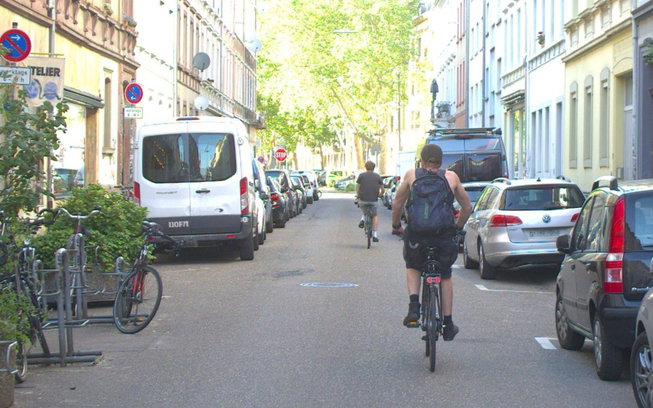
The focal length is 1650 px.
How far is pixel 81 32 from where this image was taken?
35.2m

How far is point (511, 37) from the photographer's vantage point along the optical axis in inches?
2517

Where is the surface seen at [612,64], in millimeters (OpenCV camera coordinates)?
(6669, -3225, 38433)

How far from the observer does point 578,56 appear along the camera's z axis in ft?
143

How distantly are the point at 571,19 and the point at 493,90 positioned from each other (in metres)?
28.7

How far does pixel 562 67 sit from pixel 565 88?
1.18 metres

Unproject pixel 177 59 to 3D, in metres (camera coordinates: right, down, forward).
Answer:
(-4.85, -4.65, 53.69)

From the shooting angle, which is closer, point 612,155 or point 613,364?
point 613,364

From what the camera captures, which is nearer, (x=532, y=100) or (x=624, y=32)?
(x=624, y=32)

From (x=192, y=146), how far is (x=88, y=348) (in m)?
14.4

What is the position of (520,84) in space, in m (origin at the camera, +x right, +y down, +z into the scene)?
(7.11, -4.34, 60.51)

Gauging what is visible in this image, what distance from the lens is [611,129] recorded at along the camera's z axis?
38.4 meters

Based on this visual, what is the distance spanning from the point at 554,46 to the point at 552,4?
54.9 inches

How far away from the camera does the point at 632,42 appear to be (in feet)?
115

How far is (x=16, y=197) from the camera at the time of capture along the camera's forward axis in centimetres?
1058

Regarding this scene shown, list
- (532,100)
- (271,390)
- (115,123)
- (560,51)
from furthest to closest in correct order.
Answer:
(532,100) → (560,51) → (115,123) → (271,390)

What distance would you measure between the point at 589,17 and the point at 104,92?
482 inches

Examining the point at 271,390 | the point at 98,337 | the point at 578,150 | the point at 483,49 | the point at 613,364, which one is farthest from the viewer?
the point at 483,49

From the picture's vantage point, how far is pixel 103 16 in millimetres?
38411

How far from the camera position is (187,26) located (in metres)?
57.4

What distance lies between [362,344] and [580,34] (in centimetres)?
3058

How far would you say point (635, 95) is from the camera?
3548 cm

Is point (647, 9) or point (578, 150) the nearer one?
point (647, 9)
